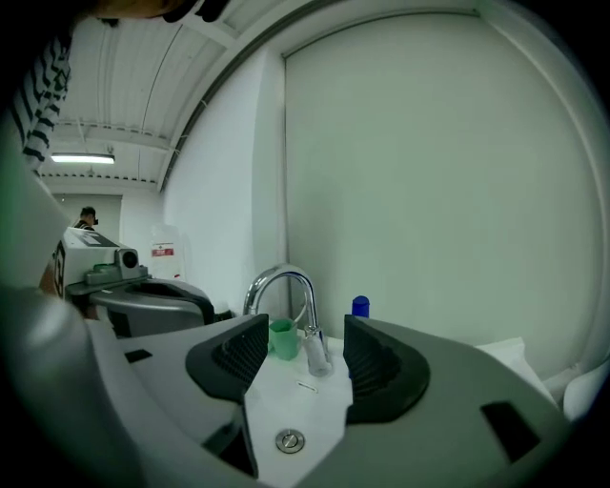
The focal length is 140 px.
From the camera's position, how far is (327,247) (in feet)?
1.59

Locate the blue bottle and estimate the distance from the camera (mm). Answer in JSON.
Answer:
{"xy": [360, 306], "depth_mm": 226}

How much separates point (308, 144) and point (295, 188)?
0.20m

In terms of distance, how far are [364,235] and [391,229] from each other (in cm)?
8.1

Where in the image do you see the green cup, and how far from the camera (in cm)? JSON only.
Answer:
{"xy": [281, 338], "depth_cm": 29.6}

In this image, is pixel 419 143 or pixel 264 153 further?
pixel 264 153

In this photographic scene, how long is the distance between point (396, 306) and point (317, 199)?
1.421 feet

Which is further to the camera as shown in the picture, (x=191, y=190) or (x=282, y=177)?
(x=191, y=190)

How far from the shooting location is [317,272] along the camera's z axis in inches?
19.88

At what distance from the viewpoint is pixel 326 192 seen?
0.49 meters

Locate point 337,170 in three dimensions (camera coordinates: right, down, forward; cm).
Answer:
(11.1, -25.8, 46.1)

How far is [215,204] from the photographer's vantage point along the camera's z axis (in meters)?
0.64

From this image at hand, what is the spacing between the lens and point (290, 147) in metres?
0.58

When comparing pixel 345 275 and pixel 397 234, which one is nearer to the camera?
pixel 397 234

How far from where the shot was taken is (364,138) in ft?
1.33

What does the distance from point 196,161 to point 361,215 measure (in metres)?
1.31

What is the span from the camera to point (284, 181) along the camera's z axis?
595 millimetres

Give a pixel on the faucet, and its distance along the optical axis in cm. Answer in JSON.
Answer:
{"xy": [312, 307], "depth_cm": 27.7}

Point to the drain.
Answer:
(289,439)

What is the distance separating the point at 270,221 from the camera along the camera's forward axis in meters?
0.54

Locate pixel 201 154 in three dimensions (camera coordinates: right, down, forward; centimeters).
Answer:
(-78.9, -68.0, 84.8)
